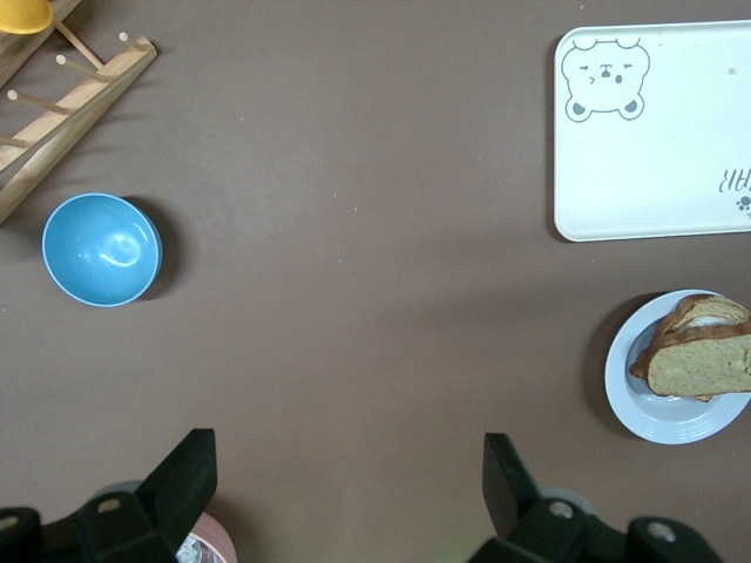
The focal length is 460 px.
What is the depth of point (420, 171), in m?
0.591
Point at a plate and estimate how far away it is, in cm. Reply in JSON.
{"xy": [653, 108], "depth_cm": 58.9}
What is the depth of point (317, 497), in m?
0.654
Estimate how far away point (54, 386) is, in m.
0.610
